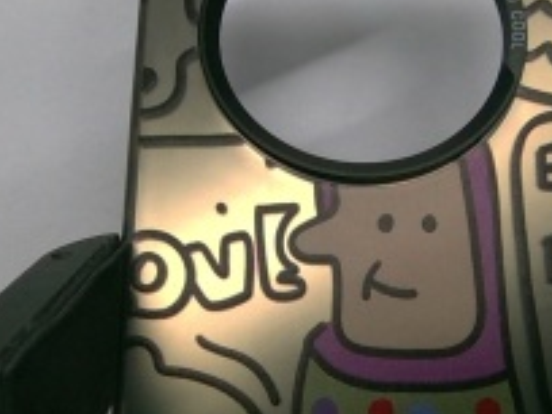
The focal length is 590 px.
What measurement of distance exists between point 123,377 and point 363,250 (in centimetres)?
3.9

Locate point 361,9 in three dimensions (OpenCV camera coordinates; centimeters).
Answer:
(2.1, -4.9, 14.7)

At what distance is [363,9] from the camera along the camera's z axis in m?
0.147

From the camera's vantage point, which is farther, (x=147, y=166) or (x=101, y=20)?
(x=101, y=20)

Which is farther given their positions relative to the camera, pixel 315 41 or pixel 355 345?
pixel 315 41

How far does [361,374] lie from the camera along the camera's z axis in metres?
0.079

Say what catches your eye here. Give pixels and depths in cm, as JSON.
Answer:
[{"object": "flat dark plate", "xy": [404, 301], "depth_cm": 8.2}]

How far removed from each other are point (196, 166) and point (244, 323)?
2.5cm

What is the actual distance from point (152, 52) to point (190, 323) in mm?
44

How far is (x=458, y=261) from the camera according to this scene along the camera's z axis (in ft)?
0.271

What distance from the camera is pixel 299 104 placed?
0.139 meters

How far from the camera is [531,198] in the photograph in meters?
0.085

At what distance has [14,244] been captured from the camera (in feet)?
0.426

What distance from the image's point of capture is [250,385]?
3.16 inches

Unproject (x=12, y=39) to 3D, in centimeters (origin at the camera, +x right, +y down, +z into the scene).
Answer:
(-6.4, -4.1, 14.8)

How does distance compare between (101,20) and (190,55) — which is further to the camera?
(101,20)

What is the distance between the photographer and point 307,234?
0.283ft

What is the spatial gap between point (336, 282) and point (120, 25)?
9.7 centimetres
